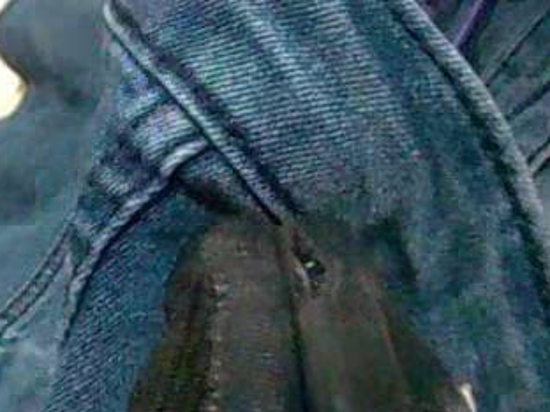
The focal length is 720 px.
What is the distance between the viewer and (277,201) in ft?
0.334

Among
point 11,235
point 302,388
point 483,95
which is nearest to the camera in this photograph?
point 302,388

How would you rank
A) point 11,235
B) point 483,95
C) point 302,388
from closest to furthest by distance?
point 302,388 < point 483,95 < point 11,235

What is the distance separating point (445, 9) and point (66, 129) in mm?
170

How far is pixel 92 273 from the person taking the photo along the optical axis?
10.6 cm

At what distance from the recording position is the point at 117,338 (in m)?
0.106

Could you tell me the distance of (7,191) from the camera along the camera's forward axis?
1.000 feet

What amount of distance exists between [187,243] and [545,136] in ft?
0.457

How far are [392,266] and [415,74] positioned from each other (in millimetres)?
29

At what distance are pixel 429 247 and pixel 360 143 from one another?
0.020 meters

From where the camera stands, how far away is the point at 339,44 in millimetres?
104

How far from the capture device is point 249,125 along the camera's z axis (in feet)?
0.335

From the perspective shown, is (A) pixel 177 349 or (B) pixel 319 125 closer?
(A) pixel 177 349

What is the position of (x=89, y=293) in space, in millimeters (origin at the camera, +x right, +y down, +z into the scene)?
(-28, 13, 106)

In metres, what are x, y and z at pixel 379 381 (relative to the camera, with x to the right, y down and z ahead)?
(0.009, 0.016, 0.066)

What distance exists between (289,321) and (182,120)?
4.2cm

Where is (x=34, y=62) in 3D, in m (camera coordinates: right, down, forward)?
(-0.119, -0.071, 0.349)

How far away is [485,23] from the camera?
0.231m

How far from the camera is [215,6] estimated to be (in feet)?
0.344

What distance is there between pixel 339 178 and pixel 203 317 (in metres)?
0.040

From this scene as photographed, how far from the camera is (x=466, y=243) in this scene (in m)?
0.109

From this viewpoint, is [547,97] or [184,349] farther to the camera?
[547,97]

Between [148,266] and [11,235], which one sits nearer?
[148,266]
